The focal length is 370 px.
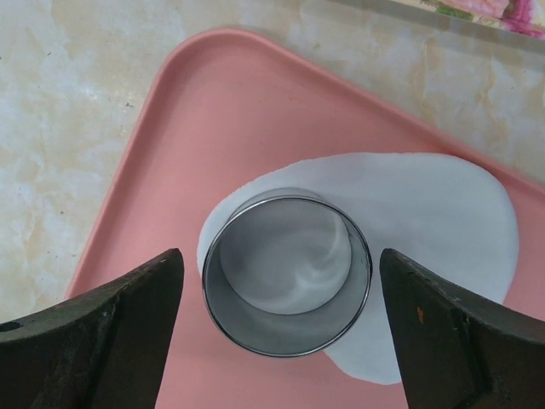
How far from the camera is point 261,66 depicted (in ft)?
0.557

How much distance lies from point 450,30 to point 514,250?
4.27 inches

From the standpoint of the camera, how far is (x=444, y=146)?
0.171m

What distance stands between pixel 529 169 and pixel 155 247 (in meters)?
0.193

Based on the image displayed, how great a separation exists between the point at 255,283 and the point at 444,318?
0.376 ft

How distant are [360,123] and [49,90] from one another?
14.6 cm

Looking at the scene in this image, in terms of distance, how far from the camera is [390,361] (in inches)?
7.34

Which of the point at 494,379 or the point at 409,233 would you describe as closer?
the point at 494,379

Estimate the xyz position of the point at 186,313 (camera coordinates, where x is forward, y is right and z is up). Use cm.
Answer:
(19.0, -4.4, -5.6)

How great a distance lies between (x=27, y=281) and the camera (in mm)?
190

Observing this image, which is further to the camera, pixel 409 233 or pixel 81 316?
pixel 409 233

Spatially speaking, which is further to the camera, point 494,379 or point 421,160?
point 421,160

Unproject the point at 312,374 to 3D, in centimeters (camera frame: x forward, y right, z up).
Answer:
(19.6, 2.1, -9.1)

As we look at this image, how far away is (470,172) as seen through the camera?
0.164 m

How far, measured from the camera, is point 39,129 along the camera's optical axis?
17.8 cm

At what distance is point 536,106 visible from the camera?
174 mm

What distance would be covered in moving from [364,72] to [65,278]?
7.05 inches

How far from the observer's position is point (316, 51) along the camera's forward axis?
171 millimetres

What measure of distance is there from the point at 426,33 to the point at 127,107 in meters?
0.145

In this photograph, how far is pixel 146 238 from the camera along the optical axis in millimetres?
184

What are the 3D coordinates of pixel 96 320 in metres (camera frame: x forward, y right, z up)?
(0.082, -0.038, -0.025)
